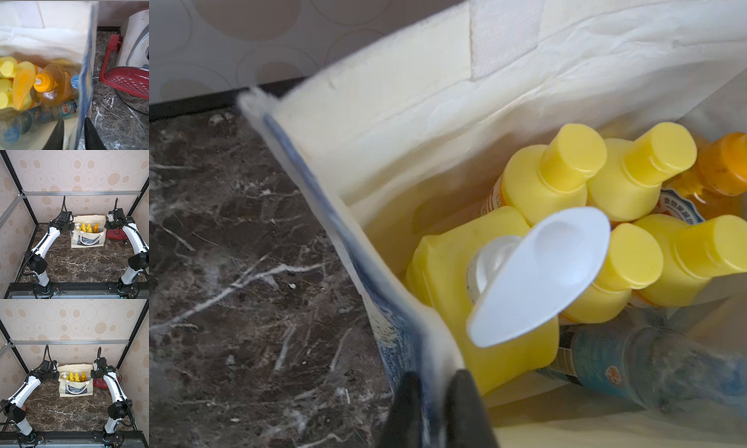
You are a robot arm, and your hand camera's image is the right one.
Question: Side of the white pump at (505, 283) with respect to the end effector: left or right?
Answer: Confirmed: right.

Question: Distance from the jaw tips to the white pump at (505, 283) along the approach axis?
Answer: Looks like 17 mm.

